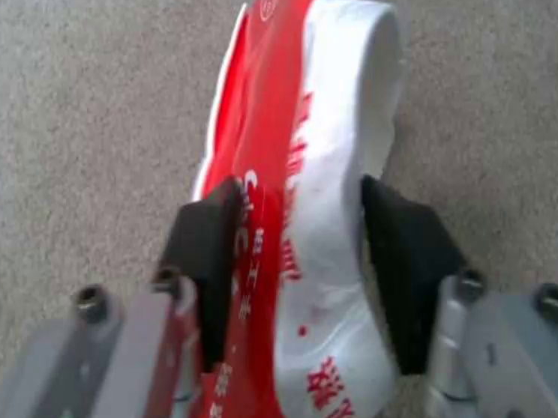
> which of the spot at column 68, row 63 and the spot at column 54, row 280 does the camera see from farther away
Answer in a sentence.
Of the two, the spot at column 68, row 63 and the spot at column 54, row 280, the farther is the spot at column 68, row 63.
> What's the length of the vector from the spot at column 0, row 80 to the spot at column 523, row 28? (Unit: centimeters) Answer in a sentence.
The segment joining the spot at column 0, row 80 and the spot at column 523, row 28 has a length of 26.8 cm.
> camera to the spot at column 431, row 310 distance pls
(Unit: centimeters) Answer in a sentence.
The spot at column 431, row 310 is at a depth of 8.9 cm.
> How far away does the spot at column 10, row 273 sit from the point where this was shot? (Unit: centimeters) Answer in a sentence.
The scene depth at the spot at column 10, row 273 is 16.3 cm.
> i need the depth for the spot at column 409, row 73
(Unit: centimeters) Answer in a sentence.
The camera is separated from the spot at column 409, row 73 by 18.0 cm.
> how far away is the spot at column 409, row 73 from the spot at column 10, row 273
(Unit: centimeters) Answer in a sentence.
The actual distance between the spot at column 10, row 273 and the spot at column 409, row 73 is close to 19.9 cm.
